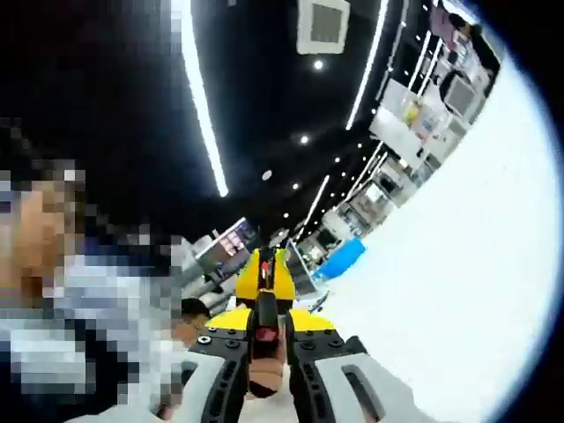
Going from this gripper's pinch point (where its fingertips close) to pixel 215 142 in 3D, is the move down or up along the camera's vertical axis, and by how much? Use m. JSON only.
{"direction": "up", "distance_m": 1.090}

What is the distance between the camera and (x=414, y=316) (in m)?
0.15

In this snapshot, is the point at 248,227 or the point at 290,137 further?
the point at 290,137

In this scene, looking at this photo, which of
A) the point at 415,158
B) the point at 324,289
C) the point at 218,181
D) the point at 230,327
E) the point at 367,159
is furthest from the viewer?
the point at 367,159

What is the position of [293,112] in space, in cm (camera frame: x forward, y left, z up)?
(297.4, -36.4, 200.7)

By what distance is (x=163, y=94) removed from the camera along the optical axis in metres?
1.49

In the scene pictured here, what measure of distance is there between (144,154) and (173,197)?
103.4cm

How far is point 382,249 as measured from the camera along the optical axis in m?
0.61

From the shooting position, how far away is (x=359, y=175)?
17.626 feet

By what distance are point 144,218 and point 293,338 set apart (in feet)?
11.46

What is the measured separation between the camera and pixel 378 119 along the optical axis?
4258 millimetres

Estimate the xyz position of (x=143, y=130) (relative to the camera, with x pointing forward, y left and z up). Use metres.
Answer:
(1.681, 1.623, 1.129)

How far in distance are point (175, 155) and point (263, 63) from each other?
1824mm

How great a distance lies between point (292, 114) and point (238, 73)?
140.9 centimetres

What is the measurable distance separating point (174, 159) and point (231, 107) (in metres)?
1.11

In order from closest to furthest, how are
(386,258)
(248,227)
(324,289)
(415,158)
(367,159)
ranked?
1. (386,258)
2. (324,289)
3. (248,227)
4. (415,158)
5. (367,159)

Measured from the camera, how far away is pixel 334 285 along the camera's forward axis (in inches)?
30.74

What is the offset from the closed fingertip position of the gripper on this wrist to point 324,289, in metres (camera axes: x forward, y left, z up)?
(0.616, -0.207, -0.237)

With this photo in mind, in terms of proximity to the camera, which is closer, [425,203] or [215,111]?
[425,203]

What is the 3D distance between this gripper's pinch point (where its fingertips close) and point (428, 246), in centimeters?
31.4

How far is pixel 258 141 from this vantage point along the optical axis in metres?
3.10

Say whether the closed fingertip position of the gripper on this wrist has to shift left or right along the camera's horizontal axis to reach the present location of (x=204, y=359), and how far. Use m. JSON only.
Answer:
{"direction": "left", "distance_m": 0.039}

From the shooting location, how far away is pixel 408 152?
3.95 m

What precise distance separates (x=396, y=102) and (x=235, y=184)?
12.843 ft

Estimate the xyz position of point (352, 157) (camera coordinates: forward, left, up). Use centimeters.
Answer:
(538.5, -255.6, 209.0)

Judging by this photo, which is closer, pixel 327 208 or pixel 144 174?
pixel 144 174

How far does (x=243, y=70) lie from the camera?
5.970 feet
